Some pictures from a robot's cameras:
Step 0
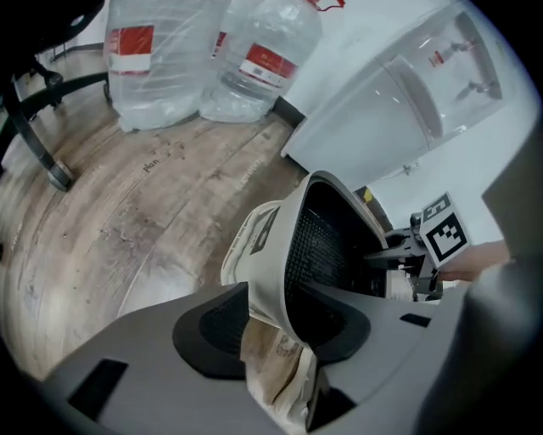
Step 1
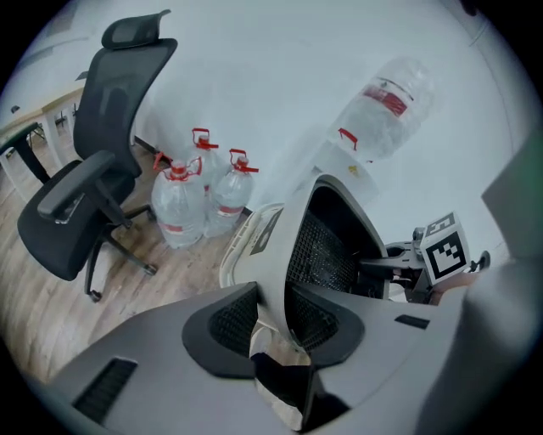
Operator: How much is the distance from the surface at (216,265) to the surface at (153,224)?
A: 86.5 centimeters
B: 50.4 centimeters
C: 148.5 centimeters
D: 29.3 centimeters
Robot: B
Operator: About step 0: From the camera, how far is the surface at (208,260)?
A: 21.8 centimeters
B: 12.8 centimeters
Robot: A
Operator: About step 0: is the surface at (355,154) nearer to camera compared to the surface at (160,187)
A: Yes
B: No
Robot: B
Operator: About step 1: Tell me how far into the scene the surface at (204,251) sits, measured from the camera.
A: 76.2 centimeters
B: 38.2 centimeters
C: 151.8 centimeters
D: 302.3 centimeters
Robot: A
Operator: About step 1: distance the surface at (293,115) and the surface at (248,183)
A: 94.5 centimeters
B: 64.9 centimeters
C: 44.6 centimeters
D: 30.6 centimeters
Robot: C
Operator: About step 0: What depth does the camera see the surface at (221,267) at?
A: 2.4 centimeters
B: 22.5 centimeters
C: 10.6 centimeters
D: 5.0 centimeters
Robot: B
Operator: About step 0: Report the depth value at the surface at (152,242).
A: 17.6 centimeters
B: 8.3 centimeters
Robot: A
